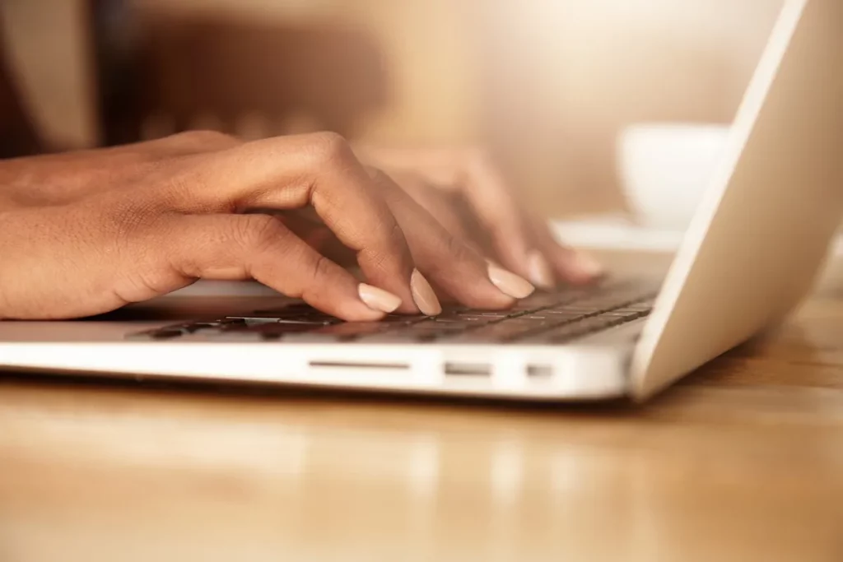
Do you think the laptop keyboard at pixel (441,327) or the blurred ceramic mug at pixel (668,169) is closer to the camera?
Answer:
the laptop keyboard
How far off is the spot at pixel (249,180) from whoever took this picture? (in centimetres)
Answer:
approximately 36.1 centimetres
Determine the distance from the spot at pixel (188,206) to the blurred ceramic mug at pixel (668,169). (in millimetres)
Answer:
approximately 290 millimetres
